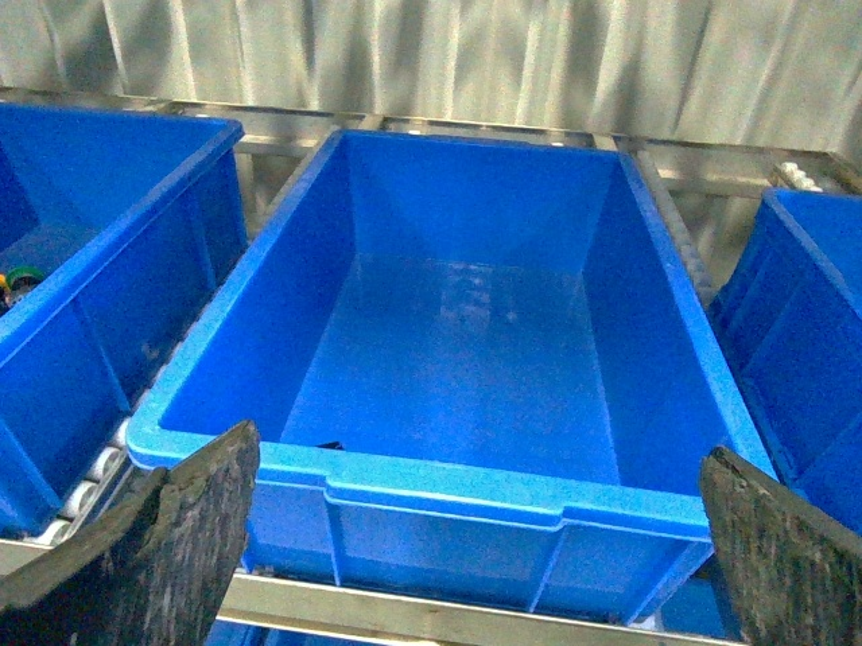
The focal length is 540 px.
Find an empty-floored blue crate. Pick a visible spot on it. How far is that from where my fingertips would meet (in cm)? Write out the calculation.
Where the fingertips would meet: at (478, 444), depth ~ 10.2 cm
Empty-floored blue crate: at (472, 315), depth ~ 67.6 cm
Ahead = object depth - fingertip depth = 67.6 - 10.2 = 57.4 cm
Right of the fingertips ~ 4.3 cm
Down from the fingertips ~ -4.0 cm
Distance = sqrt(ahead**2 + right**2 + down**2) = sqrt(57.4**2 + 4.3**2 + (-4.0)**2) = 57.7 cm
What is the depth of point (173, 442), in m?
0.29
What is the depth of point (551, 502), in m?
0.27
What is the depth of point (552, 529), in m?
0.28
